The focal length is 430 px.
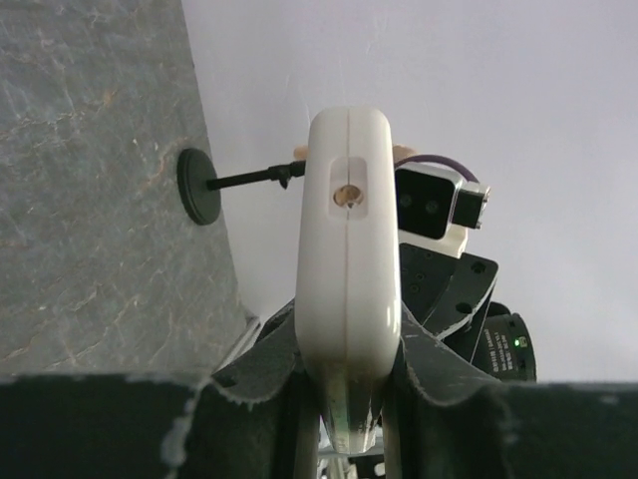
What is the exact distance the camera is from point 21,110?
36.2cm

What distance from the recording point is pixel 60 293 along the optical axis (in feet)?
1.225

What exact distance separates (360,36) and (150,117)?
15.44 inches

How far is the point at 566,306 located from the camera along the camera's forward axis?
778 millimetres

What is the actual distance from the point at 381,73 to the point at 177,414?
786mm

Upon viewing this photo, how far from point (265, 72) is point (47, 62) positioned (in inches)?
16.81

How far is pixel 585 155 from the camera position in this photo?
0.724 m

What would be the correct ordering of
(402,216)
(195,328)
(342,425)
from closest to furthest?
(342,425) < (402,216) < (195,328)

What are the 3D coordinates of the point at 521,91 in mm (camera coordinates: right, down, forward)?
(356, -260, 720)

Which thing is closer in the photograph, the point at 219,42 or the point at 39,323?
the point at 39,323

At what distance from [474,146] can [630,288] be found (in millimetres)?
405

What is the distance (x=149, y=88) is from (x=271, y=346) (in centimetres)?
56.4

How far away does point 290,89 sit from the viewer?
77.3 centimetres

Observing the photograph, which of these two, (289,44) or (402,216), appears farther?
(289,44)

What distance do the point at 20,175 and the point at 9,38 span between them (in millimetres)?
110

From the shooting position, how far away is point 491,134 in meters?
0.740

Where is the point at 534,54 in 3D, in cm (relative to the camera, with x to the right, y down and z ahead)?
(37.3, -32.0, 70.6)

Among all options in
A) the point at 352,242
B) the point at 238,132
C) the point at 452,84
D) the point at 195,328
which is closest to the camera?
the point at 352,242

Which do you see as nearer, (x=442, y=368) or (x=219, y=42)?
(x=442, y=368)

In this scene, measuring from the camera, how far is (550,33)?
0.696 meters

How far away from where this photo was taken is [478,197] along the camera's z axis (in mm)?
256

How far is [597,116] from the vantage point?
27.92 inches

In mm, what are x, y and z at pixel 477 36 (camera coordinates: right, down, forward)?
(273, -350, 714)
